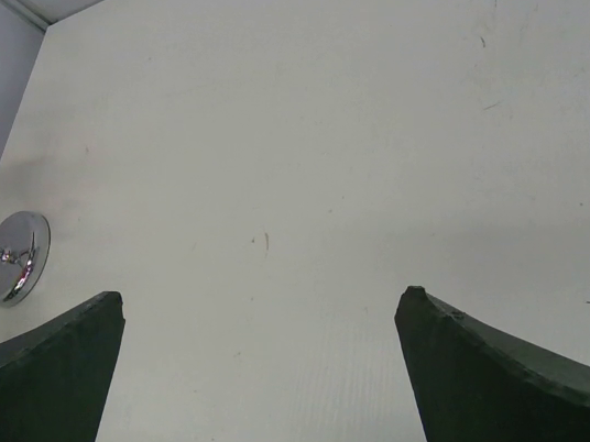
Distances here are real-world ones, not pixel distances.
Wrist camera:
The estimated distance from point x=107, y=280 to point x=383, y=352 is 0.362 m.
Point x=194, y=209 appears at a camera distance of 0.542 m.
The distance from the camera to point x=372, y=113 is 0.470 m.
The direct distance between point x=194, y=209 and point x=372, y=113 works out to 0.223 m.
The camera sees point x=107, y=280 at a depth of 0.573 m.
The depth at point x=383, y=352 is 0.378 m.
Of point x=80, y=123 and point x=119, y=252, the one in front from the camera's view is point x=119, y=252.
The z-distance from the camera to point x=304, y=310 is 0.426 m.
